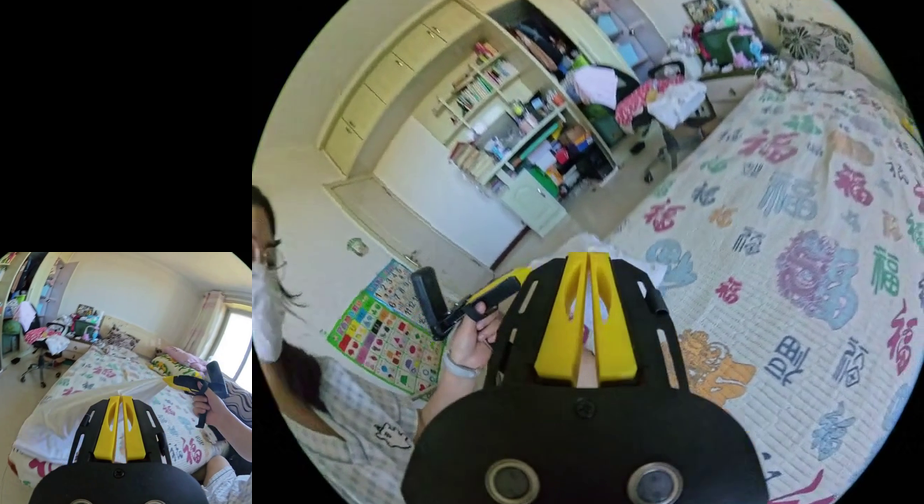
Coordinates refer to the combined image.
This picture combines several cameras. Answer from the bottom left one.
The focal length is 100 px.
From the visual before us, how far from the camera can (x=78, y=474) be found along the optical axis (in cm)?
3.4

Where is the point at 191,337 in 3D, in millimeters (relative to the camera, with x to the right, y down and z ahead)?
(1277, -847, 1722)

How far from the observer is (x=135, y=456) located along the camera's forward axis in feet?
0.17

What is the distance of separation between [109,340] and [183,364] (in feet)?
3.87

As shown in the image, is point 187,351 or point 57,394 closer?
point 57,394

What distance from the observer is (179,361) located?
4.622ft

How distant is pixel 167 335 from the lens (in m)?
2.01

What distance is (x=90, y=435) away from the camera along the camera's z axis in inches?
2.57

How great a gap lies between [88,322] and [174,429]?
1788mm

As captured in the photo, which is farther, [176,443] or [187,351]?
[187,351]

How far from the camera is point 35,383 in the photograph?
0.90m

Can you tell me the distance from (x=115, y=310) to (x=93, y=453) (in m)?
2.16

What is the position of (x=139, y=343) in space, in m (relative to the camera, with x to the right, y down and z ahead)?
(0.272, -0.689, 1.966)

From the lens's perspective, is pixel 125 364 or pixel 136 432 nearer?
pixel 136 432

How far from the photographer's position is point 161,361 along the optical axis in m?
1.52

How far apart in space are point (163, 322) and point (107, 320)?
1.10 meters

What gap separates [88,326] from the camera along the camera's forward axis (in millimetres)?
1490
